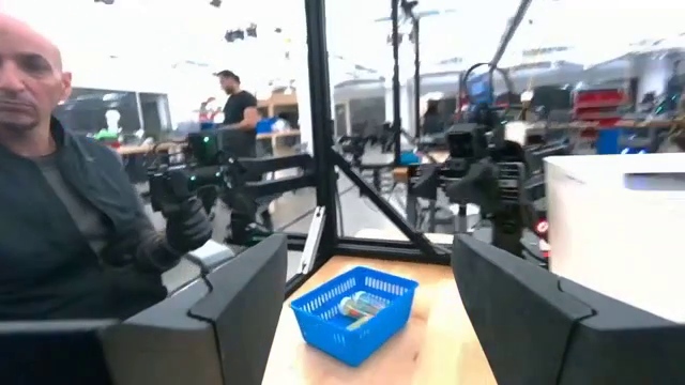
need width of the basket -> Around 6.6 inches.
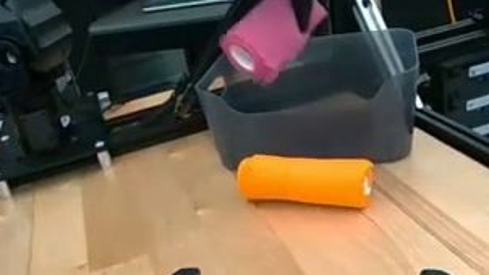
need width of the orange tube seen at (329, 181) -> Around 1.4 inches.
